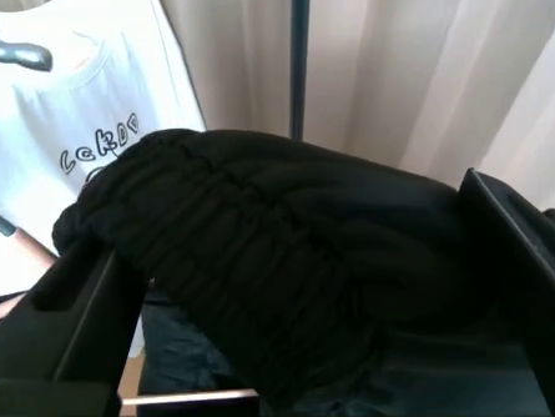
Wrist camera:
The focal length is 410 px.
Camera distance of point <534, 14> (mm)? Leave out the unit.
578
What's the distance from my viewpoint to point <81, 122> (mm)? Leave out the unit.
563
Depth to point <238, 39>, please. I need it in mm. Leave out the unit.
717
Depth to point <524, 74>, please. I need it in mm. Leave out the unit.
662
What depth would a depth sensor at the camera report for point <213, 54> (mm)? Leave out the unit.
720
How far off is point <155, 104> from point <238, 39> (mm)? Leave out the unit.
189
